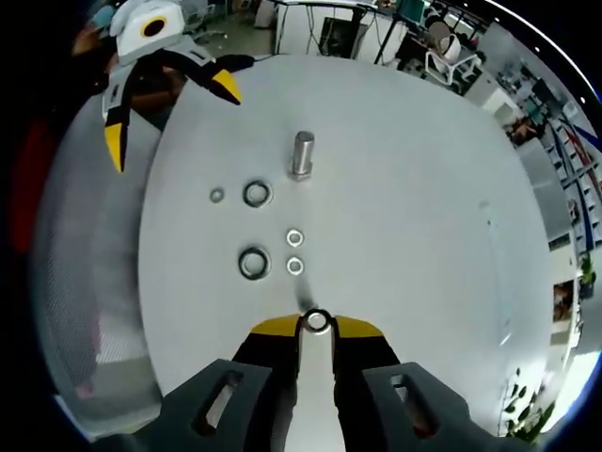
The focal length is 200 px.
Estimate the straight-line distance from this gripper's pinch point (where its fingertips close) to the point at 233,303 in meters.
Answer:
0.104

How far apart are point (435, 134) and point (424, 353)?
1.310 feet

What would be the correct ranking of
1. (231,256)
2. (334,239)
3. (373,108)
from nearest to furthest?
(231,256) < (334,239) < (373,108)

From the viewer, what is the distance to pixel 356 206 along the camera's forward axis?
0.238 metres

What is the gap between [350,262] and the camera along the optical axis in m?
0.216

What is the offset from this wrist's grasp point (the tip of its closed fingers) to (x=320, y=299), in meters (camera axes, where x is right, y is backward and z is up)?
(0.008, -0.075, -0.011)

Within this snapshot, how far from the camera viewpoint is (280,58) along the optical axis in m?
0.339

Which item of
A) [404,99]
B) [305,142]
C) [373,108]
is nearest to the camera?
[305,142]

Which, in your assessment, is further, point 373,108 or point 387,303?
point 373,108

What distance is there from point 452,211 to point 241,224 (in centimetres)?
31.4

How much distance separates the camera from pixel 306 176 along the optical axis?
232 millimetres

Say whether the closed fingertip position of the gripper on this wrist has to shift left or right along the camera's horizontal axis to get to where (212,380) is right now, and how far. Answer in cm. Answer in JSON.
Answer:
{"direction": "left", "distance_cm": 3.7}

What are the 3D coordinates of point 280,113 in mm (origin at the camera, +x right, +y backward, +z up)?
(-44, -273, 182)

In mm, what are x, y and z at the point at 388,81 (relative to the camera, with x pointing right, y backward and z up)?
(196, -361, 364)

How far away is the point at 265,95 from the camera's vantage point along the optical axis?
0.285 m

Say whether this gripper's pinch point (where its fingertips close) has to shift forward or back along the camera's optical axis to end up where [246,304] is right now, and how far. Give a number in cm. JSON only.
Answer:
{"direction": "forward", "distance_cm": 6.4}

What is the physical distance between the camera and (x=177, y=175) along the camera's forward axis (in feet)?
0.728

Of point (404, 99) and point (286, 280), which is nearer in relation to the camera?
point (286, 280)

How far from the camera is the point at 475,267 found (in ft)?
0.783

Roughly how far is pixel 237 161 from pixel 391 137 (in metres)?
0.247

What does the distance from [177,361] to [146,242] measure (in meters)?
0.150

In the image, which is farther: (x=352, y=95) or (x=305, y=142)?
(x=352, y=95)

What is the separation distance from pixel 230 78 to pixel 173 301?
0.253 metres

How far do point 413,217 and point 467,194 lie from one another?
16.4 cm

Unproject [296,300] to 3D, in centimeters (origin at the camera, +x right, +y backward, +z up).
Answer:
(-1.2, -19.7, -7.3)

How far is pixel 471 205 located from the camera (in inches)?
10.86

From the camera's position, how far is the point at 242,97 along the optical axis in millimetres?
279
